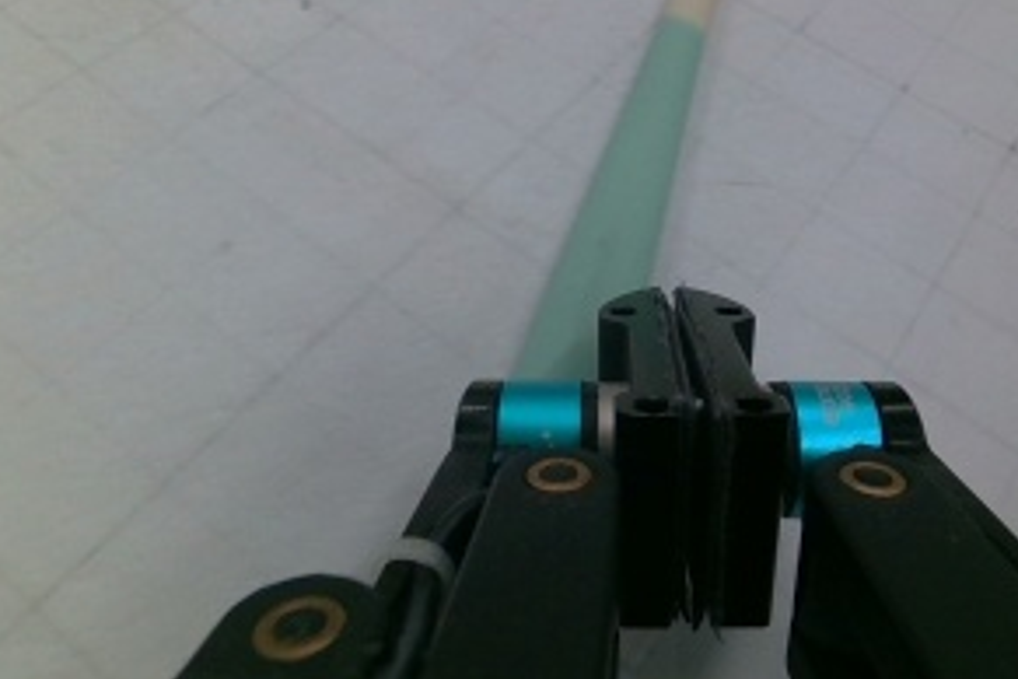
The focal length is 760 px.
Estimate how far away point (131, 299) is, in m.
0.115
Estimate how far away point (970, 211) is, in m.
0.139
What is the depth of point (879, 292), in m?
0.128
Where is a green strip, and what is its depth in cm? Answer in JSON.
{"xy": [613, 239], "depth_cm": 12.8}
